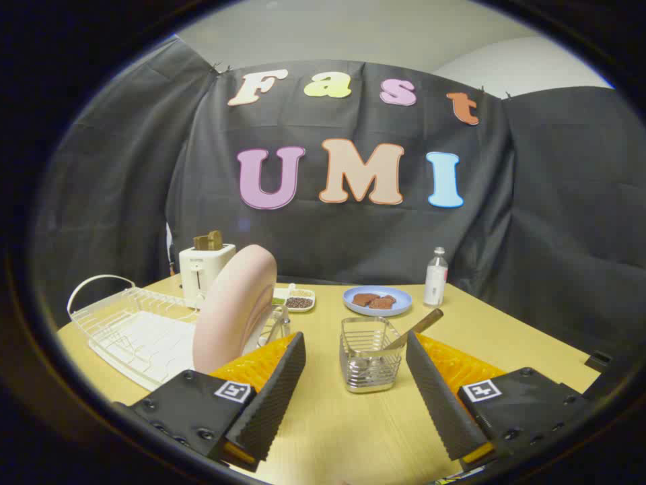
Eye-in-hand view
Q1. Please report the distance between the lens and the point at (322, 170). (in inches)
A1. 35.1 inches

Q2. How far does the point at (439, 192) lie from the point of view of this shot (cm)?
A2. 88.5 centimetres

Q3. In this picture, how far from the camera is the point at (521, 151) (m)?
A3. 0.735 metres

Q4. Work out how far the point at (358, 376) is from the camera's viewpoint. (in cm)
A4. 23.7 centimetres

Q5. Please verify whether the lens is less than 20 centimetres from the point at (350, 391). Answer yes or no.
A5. No

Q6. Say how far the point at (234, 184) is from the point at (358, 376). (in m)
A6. 0.923 metres

